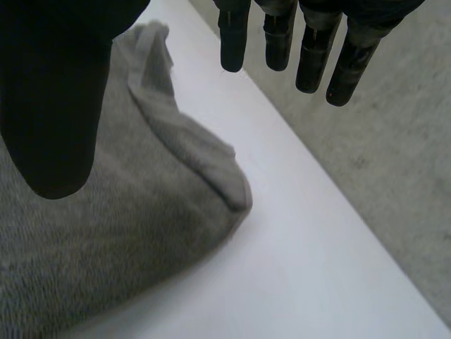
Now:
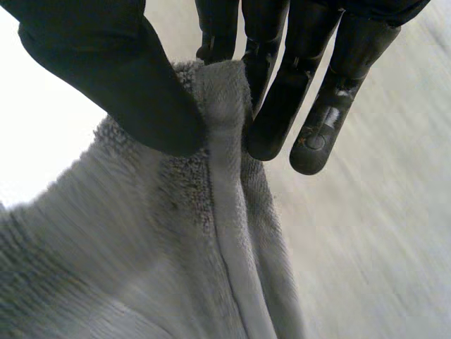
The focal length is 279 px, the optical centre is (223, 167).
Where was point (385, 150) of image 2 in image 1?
out of view
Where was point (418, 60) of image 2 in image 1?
out of view
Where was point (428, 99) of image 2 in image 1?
out of view
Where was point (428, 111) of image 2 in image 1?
out of view
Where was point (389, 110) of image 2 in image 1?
out of view
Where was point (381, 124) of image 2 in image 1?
out of view
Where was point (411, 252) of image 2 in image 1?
out of view
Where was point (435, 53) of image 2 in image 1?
out of view
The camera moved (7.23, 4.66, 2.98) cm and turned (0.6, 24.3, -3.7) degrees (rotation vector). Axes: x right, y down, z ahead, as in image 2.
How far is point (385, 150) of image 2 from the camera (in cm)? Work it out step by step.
Match in image 1: out of view, so can't triangulate
Depth ≈ 53.8 cm
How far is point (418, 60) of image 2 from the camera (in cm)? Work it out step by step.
Match in image 1: out of view, so can't triangulate
Depth ≈ 51.4 cm
